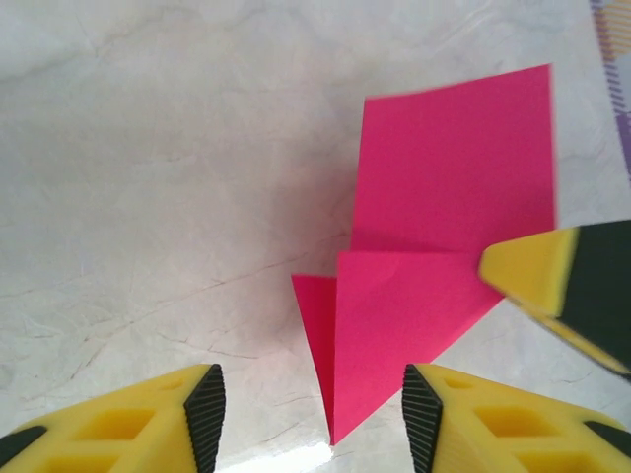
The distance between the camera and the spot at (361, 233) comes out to 19.4 centimetres.
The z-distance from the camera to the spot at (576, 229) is 14.2 centimetres.
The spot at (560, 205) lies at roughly 43.0 centimetres from the camera.
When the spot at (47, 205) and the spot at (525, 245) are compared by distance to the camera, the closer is the spot at (525, 245).
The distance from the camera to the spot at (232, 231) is 24.4 centimetres.
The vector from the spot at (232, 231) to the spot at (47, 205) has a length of 9.9 centimetres.
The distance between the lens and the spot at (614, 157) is 51.3 centimetres.
